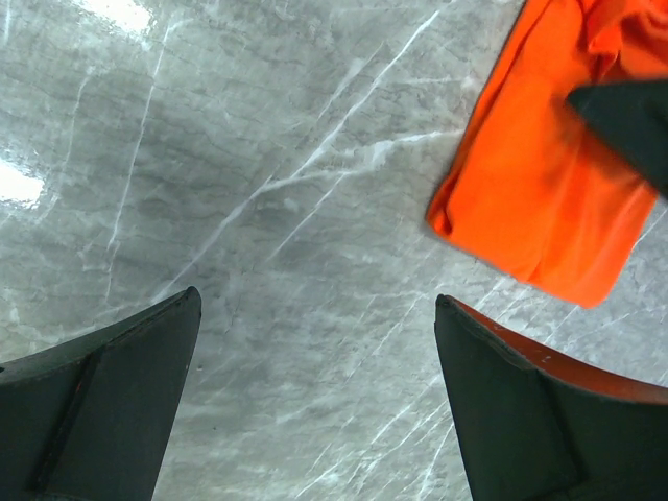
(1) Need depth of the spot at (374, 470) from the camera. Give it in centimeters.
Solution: 31.6
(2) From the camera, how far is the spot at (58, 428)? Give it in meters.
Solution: 0.074
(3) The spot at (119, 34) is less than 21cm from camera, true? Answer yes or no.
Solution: yes
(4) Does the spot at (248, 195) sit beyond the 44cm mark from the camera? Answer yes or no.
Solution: no
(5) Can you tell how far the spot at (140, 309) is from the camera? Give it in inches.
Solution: 7.5
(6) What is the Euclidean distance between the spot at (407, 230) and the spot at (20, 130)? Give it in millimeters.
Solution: 189
